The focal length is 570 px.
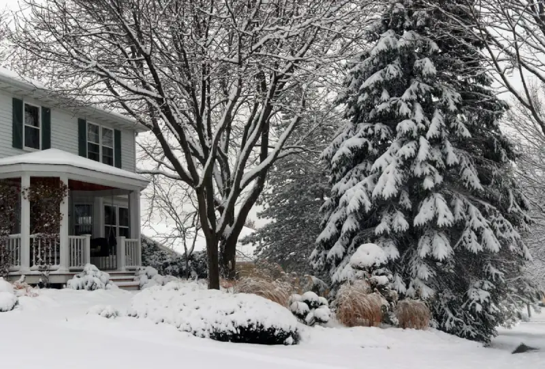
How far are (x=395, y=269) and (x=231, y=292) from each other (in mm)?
3572

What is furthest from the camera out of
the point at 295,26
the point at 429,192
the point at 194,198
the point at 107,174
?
the point at 194,198

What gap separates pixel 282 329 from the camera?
335 inches

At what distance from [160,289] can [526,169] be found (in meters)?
11.9

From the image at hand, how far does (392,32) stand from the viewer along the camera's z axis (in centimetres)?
1319

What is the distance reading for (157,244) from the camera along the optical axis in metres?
21.7

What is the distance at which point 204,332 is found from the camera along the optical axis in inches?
335

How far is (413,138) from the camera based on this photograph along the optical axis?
12461 mm

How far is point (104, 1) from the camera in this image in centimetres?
991

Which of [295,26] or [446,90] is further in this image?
[446,90]

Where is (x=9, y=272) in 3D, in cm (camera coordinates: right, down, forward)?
(-607, 204, 1323)

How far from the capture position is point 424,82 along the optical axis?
1291cm

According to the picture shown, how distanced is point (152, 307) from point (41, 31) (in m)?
6.51

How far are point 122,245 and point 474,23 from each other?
10.8m

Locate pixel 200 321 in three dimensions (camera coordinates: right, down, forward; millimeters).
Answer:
(-1083, 2069, 8633)

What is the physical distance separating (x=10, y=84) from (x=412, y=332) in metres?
10.8

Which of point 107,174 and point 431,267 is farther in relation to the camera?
point 107,174

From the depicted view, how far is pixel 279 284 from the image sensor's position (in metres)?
10.7

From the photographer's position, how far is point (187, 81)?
10430 millimetres

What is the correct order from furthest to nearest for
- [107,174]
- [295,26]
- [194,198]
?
1. [194,198]
2. [107,174]
3. [295,26]

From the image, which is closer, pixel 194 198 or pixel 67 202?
pixel 67 202

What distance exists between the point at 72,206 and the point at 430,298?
34.2ft

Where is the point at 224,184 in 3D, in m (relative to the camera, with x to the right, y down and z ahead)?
(-1.35, 0.01, 16.14)
